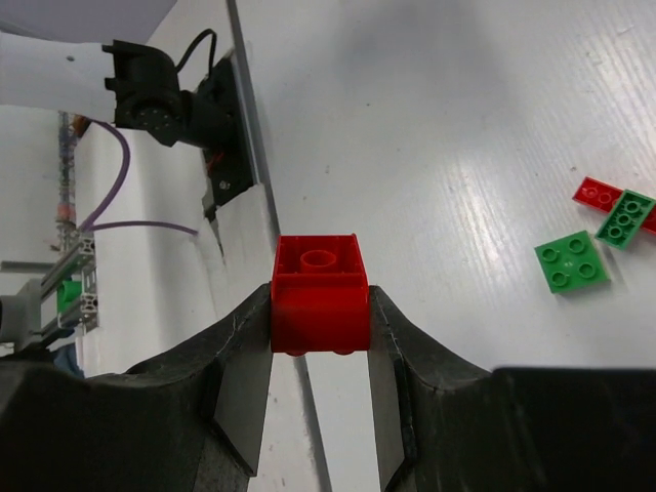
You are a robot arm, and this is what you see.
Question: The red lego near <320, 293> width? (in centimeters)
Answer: 3.2 centimeters

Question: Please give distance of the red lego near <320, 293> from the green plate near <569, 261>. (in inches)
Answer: 7.4 inches

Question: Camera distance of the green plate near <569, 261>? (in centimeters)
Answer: 24.6 centimeters

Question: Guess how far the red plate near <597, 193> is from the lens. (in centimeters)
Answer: 24.0 centimeters

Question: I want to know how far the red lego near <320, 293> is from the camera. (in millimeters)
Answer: 133 millimeters

